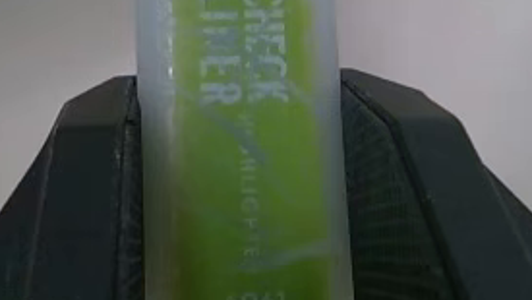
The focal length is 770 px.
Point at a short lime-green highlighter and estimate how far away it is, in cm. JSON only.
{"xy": [233, 68], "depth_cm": 8.4}
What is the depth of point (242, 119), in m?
0.083
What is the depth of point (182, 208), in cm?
8.2
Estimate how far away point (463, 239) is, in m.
0.063
